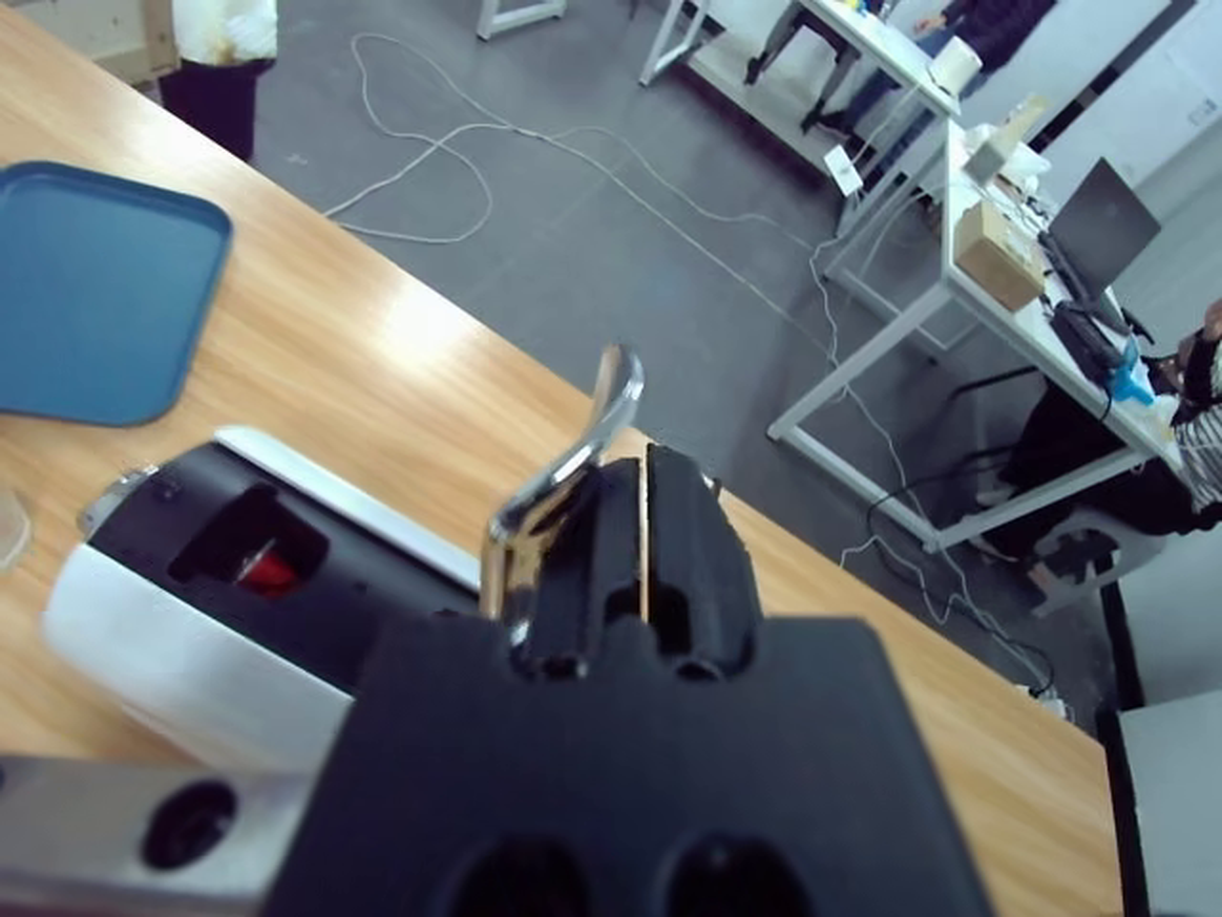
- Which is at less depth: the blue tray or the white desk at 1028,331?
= blue tray
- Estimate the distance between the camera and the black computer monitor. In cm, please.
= 162.2
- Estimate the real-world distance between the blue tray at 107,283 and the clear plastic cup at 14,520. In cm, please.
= 19.4
